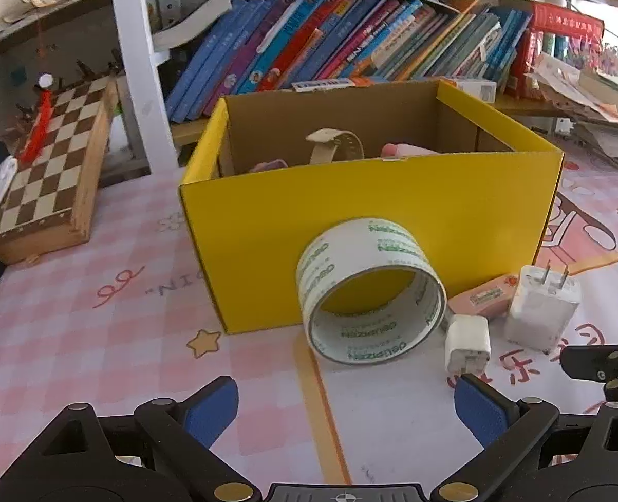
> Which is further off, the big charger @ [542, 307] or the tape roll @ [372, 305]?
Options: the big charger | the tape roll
the tape roll
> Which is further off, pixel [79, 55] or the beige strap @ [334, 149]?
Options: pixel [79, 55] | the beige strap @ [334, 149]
pixel [79, 55]
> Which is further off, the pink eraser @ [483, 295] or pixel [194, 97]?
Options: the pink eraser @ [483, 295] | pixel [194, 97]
pixel [194, 97]
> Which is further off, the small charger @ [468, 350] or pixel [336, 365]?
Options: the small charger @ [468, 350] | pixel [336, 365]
pixel [336, 365]
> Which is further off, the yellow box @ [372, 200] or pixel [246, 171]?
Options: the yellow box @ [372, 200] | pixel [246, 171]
pixel [246, 171]
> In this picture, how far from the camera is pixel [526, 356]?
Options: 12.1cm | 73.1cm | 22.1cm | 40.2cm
22.1cm
